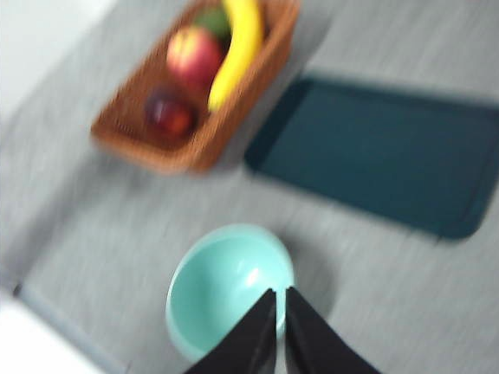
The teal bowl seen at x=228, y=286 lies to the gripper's left.
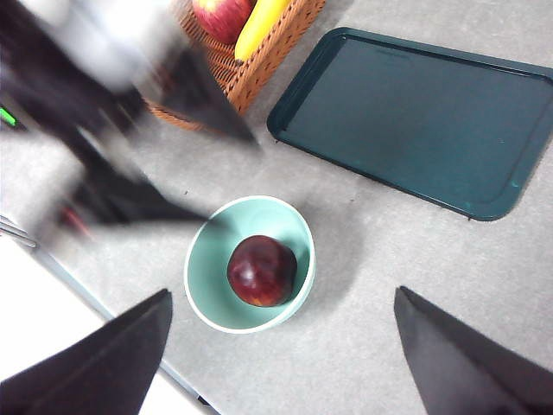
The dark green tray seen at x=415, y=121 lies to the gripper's right.
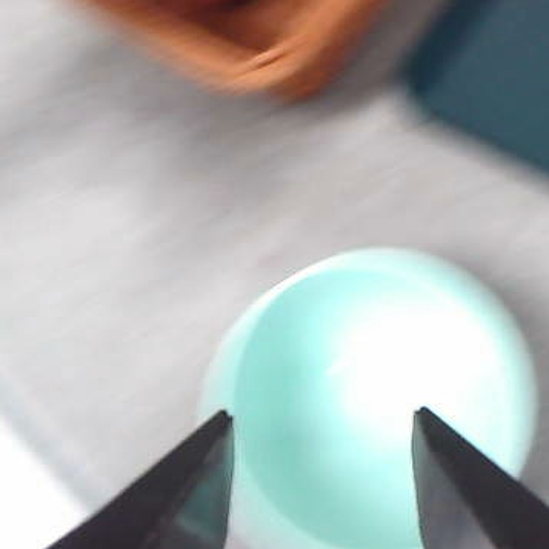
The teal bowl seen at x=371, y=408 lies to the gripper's right.
